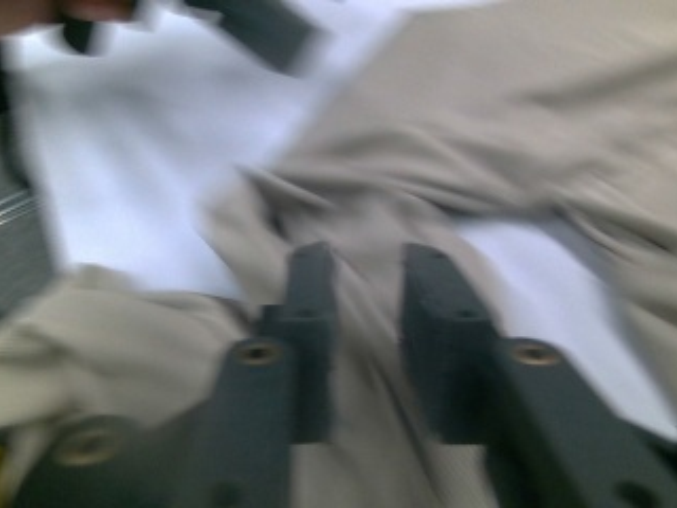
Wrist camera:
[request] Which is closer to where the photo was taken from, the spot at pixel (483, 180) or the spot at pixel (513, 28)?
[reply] the spot at pixel (483, 180)
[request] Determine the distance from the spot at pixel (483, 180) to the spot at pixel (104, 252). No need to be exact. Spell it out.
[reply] six inches
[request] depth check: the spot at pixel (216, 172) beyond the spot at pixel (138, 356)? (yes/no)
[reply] yes
